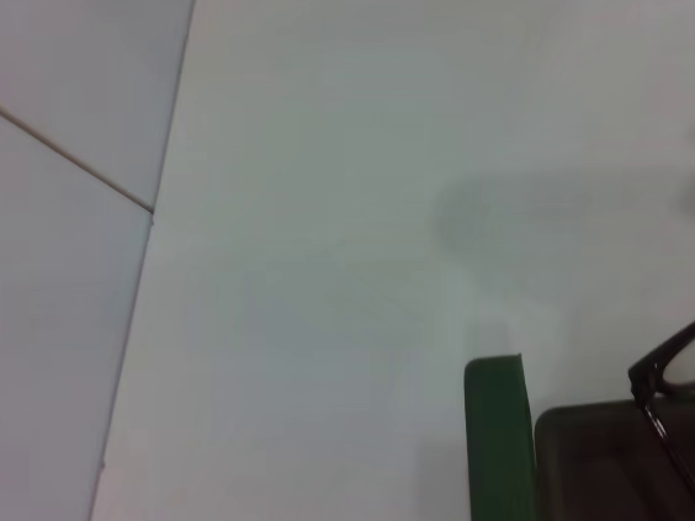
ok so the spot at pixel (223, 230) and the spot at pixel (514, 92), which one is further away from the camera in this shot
the spot at pixel (223, 230)

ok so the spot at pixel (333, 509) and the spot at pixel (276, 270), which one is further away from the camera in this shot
the spot at pixel (276, 270)

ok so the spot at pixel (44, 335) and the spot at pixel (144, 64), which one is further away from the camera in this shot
the spot at pixel (144, 64)

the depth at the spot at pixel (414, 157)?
346 millimeters

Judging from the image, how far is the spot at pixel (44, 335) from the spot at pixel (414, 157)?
187 millimeters

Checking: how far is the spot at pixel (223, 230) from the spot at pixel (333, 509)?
155 millimeters

